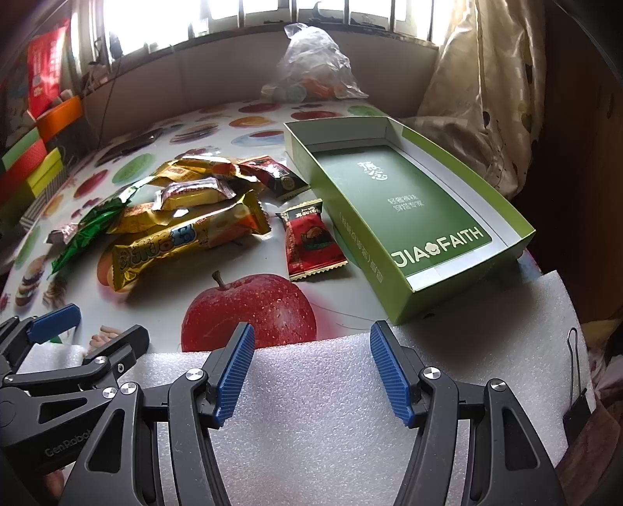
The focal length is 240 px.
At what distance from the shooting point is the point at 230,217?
16.1cm

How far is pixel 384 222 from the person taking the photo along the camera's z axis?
0.182 metres

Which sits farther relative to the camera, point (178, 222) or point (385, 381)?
point (178, 222)

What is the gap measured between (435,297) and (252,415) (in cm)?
11.5

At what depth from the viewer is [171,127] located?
0.404 m

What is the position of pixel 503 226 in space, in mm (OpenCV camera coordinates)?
(176, -35, 165)

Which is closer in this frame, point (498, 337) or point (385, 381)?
point (385, 381)

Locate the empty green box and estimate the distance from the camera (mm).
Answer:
[409, 202], 198 mm

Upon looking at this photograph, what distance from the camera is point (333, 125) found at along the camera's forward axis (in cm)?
26.5

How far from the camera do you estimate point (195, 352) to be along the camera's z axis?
0.398ft

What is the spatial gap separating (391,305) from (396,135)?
251 millimetres

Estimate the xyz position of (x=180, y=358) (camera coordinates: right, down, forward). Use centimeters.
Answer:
(-7.5, 5.4, 11.6)

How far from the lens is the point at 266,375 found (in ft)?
0.368

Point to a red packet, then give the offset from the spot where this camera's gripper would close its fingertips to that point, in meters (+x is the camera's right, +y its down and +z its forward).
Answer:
(311, 241), offset (0.000, -0.052, 0.031)

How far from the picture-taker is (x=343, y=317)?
13.7 cm

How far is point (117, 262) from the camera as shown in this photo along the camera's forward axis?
0.142m

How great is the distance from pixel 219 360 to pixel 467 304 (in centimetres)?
15.0

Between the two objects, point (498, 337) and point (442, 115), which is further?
point (442, 115)

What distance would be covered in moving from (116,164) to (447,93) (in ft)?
2.780
